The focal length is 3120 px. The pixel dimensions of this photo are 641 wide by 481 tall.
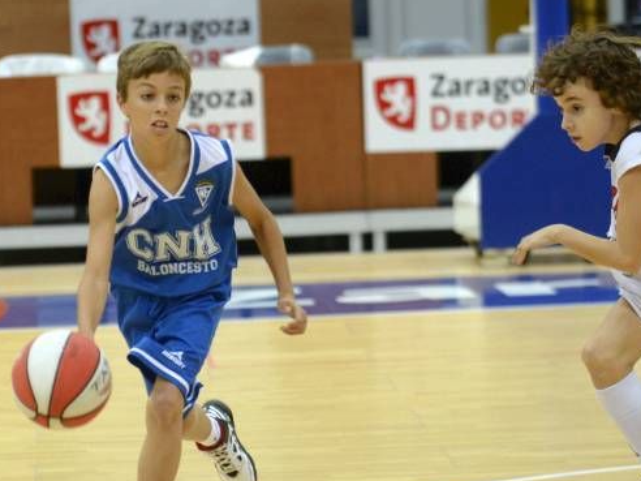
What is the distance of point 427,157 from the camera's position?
23351 millimetres

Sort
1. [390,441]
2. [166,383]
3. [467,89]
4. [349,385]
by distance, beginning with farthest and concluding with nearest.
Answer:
[467,89], [349,385], [390,441], [166,383]

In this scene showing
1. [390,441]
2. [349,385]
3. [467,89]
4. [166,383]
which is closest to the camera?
[166,383]

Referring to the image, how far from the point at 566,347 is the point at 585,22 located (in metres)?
13.7

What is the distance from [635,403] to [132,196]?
1455mm

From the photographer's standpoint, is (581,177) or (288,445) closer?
(288,445)

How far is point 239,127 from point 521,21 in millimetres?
12273

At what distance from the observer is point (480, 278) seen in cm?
2026

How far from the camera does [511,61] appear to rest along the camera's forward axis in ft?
75.8

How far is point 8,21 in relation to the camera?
26.7m

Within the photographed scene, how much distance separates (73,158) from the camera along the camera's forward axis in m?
23.2

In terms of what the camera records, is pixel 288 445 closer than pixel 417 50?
Yes

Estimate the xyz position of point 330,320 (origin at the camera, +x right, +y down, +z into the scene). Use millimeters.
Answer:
(54, 443, 17364)

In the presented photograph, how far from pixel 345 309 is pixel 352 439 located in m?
6.54

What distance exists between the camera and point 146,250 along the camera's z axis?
8.47 m

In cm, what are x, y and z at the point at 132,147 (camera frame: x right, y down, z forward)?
(-51, -25, 853)

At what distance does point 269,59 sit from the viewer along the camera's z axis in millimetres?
23568

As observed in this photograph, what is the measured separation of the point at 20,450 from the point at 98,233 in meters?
3.50

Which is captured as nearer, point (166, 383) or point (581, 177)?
point (166, 383)

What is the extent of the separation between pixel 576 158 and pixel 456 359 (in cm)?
594

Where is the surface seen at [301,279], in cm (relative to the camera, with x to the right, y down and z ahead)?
(-13, 26, 2065)

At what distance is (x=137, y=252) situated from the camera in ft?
27.8

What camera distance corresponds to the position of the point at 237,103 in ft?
75.9
